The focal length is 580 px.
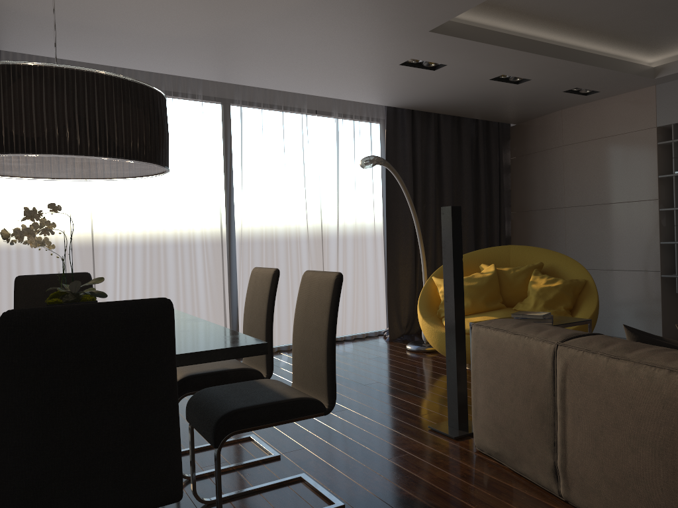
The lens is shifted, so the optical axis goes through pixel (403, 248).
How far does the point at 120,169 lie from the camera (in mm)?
2393

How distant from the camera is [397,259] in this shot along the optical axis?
6.39m

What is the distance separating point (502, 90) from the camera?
5.64 metres

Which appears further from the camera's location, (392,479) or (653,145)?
(653,145)

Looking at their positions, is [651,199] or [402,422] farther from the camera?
[651,199]

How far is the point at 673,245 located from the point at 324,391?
14.9 feet

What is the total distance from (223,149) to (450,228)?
3107 mm

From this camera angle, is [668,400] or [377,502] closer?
[668,400]

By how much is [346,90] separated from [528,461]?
3.92 m

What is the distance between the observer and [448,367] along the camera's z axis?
3306mm

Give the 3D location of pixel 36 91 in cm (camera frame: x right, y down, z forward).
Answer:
(-122, -52, 193)

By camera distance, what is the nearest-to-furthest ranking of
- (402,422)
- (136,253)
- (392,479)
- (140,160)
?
(140,160) → (392,479) → (402,422) → (136,253)

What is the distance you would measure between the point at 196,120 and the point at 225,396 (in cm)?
367

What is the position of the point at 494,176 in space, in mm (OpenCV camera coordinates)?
(1139, -899, 7271)

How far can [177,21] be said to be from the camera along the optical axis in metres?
3.64

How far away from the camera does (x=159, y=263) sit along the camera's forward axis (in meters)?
5.12

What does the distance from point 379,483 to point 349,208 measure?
412cm

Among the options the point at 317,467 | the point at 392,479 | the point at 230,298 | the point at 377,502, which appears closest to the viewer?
the point at 377,502

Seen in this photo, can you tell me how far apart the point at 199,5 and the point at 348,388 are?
2738mm

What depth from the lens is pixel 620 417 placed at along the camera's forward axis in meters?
1.99

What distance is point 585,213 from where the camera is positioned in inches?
250

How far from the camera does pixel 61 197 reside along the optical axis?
4.63 meters

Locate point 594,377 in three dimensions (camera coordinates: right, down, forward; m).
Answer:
(0.70, 0.47, 2.12)
